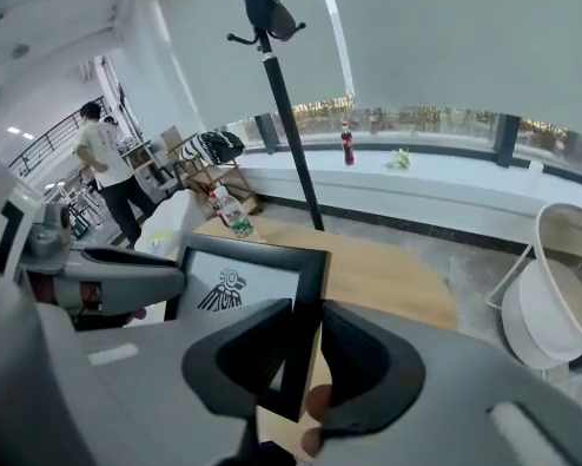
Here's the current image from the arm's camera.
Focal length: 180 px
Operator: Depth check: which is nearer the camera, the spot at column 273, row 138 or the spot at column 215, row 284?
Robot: the spot at column 215, row 284
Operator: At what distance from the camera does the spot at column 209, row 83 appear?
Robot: 119.2 centimeters
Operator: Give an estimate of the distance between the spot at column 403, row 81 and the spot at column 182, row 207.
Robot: 149.4 centimeters
